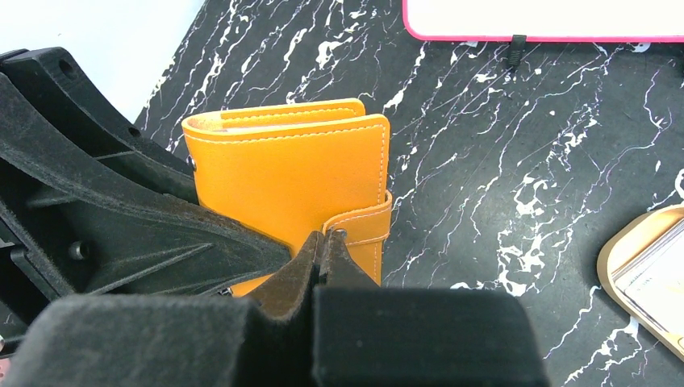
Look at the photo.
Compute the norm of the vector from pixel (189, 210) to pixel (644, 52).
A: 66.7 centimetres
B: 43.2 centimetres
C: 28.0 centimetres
B
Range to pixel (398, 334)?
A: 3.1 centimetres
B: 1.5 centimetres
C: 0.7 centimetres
A
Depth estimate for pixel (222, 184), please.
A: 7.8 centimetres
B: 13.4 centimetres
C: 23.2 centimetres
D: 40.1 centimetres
B
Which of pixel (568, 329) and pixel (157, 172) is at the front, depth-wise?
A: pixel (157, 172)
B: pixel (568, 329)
A
